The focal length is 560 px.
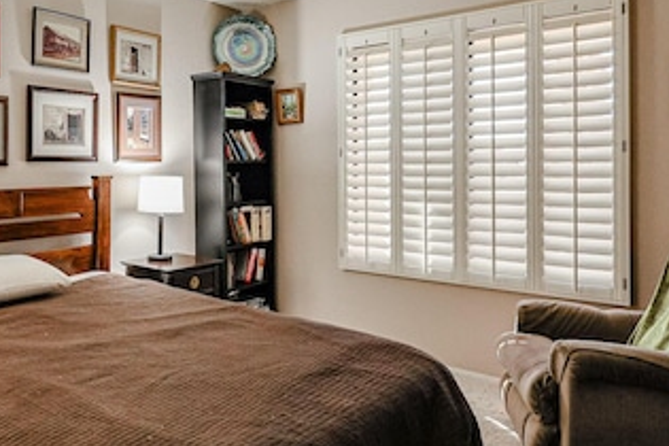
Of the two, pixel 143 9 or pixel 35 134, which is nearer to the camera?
pixel 35 134

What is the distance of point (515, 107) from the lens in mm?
3577

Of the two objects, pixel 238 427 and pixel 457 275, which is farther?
pixel 457 275

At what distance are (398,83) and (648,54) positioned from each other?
133 centimetres

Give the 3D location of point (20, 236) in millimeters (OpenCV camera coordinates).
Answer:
(-1742, 86, 2835)

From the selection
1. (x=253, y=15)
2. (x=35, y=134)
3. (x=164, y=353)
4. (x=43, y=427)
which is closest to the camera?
(x=43, y=427)

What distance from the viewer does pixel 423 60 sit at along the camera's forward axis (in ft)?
12.4

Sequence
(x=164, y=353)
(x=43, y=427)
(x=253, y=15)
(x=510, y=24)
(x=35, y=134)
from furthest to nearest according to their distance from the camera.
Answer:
(x=253, y=15) > (x=510, y=24) > (x=35, y=134) > (x=164, y=353) > (x=43, y=427)

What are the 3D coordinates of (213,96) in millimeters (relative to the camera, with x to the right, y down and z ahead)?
(-885, -922, 3909)

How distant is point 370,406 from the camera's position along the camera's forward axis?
160 cm

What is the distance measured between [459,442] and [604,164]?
2.13m

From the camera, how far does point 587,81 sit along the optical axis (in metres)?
3.41

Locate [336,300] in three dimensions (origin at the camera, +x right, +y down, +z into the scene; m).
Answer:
(-0.02, 0.56, 4.31)

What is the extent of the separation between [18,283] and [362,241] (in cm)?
240

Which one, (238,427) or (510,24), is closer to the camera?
(238,427)

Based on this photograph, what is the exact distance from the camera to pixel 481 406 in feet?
11.3

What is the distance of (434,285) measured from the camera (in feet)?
13.0

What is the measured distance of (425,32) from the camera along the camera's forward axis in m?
3.76

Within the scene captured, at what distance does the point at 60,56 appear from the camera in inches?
119

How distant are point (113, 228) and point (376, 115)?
1968 mm

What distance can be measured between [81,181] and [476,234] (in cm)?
249

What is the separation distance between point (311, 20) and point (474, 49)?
1.25 meters

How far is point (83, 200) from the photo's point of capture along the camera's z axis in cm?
316
